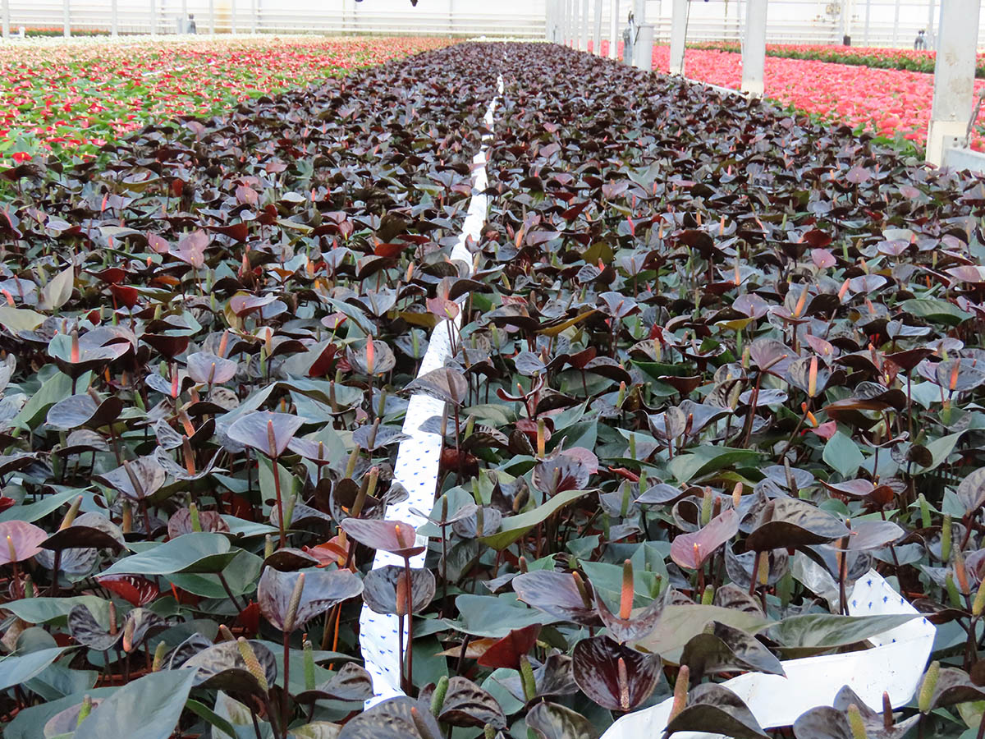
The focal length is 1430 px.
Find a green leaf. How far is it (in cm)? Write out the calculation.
Pixel: (829, 631)
Opposite edges: (774, 639), (920, 617)
Size in pixels = sqrt((920 - 774)^2 + (639 - 617)^2) = 148 px
Actual size ≈ 14.0 cm
Distance = focal length * actual size / size in pixels = 1430 * 14.0 / 148 = 135.3 cm
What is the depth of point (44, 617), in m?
1.426
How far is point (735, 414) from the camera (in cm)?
195.1
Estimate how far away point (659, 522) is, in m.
1.729
